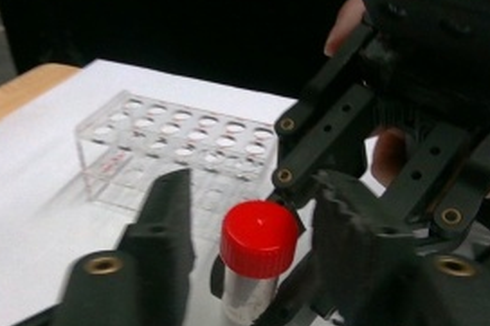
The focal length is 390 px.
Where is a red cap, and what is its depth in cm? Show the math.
Pixel: (258, 233)
Endpoints: (254, 278), (262, 203)
Size in the image = √((262 − 254)² + (278 − 203)²) = 75 px
True size ≈ 2.1 cm
Distance from the camera = focal length × true size ÷ size in the image = 390 × 2.1 ÷ 75 = 10.9 cm
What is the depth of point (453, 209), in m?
0.12
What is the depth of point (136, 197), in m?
0.35
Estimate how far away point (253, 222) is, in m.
0.11
